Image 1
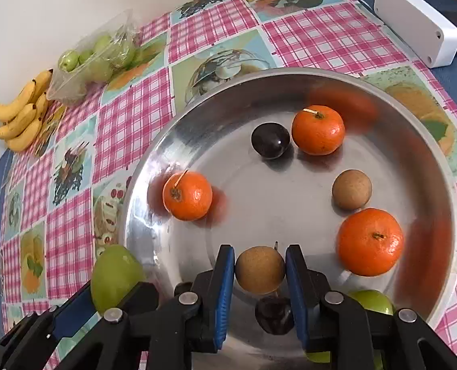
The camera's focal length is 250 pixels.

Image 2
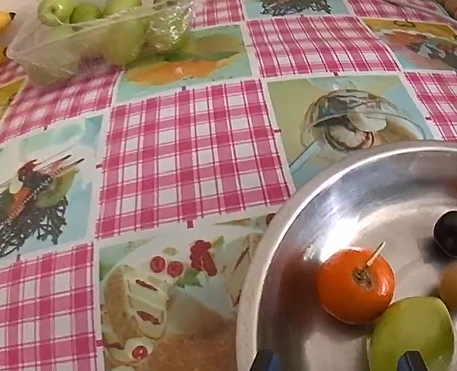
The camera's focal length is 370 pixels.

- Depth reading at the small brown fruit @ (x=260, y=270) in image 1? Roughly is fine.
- Maybe 11 centimeters.
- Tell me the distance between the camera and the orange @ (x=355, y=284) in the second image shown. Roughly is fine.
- Its depth is about 15 centimeters.
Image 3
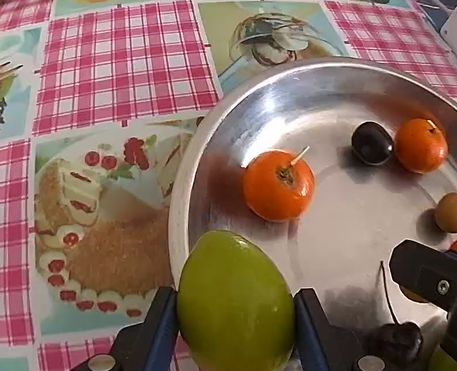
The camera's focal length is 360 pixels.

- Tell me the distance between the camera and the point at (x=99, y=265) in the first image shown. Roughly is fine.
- Depth: 13 centimeters.
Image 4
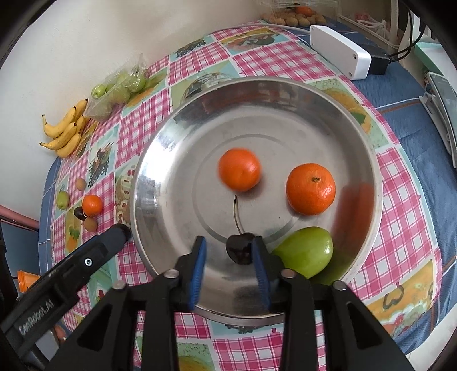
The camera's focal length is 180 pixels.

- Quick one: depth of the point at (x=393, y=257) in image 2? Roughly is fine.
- 18 centimeters from the camera.
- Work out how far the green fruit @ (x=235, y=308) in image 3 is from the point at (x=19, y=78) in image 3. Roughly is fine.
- My estimate is 23 centimeters.
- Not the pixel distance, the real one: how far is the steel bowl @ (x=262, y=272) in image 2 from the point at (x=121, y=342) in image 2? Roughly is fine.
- That's roughly 9 centimeters.
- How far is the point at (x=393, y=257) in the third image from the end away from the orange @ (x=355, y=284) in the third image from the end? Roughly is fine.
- Estimated: 5 centimeters.
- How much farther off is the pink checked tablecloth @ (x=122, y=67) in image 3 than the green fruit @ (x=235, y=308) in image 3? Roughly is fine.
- Looks like 13 centimeters.
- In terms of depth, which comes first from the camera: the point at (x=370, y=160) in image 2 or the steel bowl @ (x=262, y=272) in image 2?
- It's the steel bowl @ (x=262, y=272) in image 2.
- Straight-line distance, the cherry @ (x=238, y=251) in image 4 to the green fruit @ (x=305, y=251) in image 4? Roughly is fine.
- About 5 centimeters, straight-line.
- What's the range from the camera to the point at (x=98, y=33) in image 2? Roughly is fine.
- Looks like 29 centimeters.
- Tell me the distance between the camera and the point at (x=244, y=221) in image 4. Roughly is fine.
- That's 15 centimeters.
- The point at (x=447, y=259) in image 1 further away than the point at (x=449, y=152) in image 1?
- no
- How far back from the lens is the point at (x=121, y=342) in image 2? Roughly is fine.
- Estimated at 17 centimeters.
